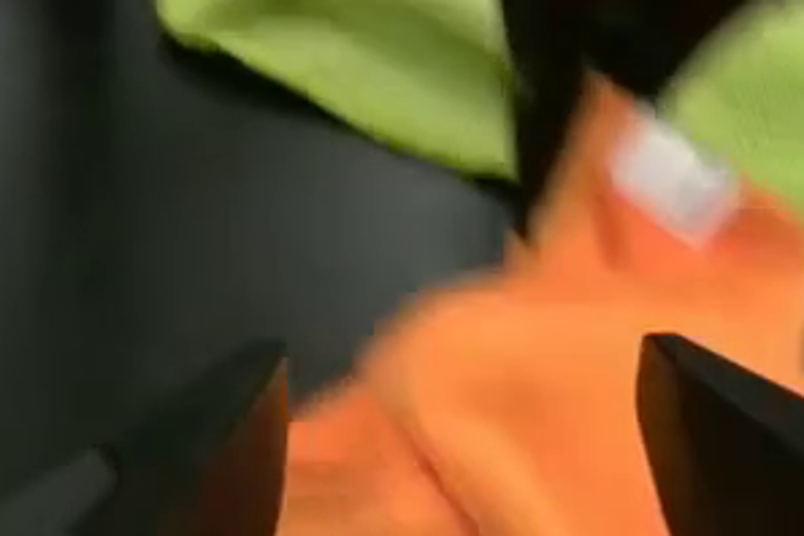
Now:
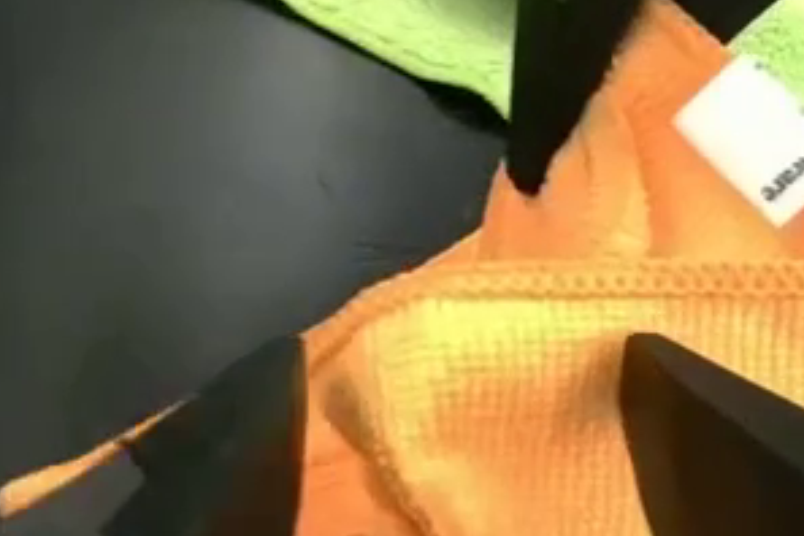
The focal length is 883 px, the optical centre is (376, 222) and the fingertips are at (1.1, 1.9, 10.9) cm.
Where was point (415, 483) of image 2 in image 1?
[442, 455]
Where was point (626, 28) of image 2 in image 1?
[574, 105]
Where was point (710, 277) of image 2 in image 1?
[655, 286]
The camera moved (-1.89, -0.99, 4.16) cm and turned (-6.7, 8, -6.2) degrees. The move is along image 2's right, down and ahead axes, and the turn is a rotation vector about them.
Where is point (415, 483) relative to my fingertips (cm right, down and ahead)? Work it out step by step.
In image 1: (442, 455)
Lens distortion: small
With the camera's turn undone = (442, 455) rotated by (6.7, -8, 6.2) degrees = (299, 347)
Shift in y = 347 - 483 = -136 px
Pixels from centre = 347 - 222 = 125 px
Depth = (focal length · move down - pixels from centre · move ahead) / shift = (883 · (-0.99) - 125 · 4.16) / (-136) = (-874.17 - 520) / (-136) = -1394.17 / (-136) = 10.3 cm
Right of the camera = (x - centre x) · depth / focal length = (415 - 376) · 10.3 / 883 = 0.5 cm
Down from the camera = (y - centre y) · depth / focal length = (483 - 222) · 10.3 / 883 = 3.0 cm
Offset = (right, down, depth) - fingertips = (0.5, 3.0, 10.3) - (1.1, 1.9, 10.9) = (-0.6, 1.1, -0.6) cm
Would closing now pinch that exact spot? yes
